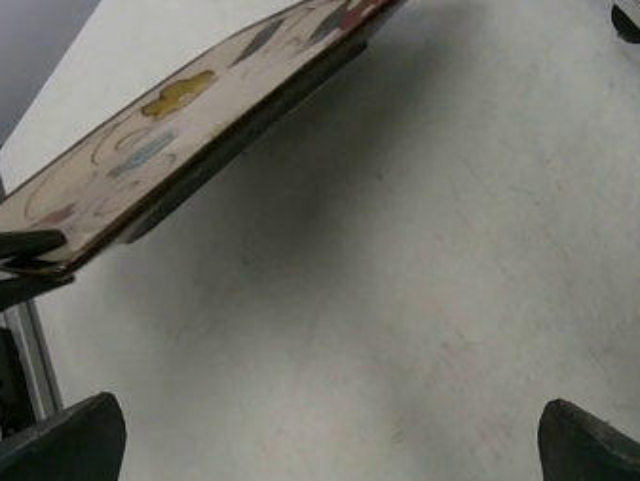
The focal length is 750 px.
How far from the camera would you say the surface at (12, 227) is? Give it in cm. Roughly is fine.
Approx. 35 centimeters
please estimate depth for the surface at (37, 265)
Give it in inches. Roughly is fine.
Approx. 10 inches
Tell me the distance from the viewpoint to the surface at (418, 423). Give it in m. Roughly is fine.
Approx. 0.31 meters
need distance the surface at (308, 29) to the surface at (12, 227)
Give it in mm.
Approx. 160 millimeters
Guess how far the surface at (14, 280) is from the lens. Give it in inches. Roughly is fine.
Approx. 10 inches
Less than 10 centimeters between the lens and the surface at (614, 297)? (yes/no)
No
